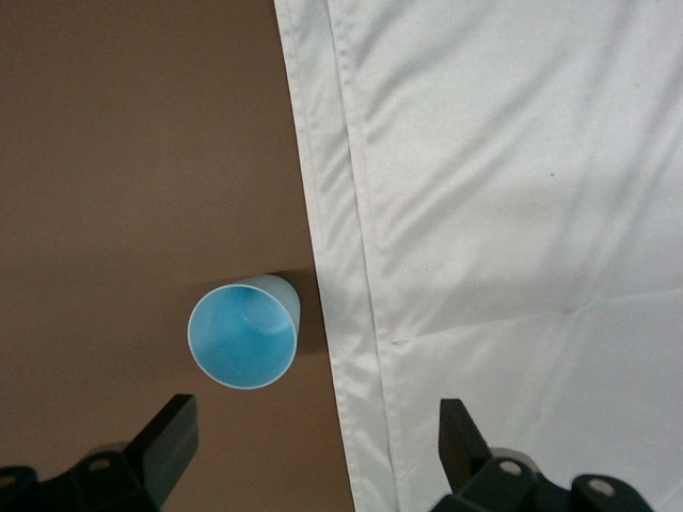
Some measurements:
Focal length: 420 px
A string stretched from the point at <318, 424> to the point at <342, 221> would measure 7 inches.
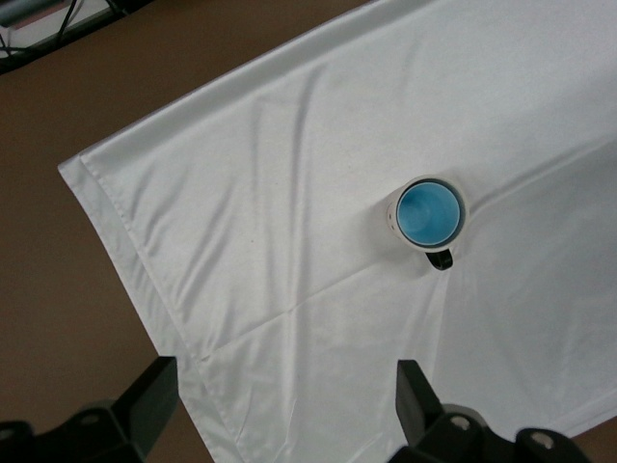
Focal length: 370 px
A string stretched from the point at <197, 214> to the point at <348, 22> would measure 14 inches.
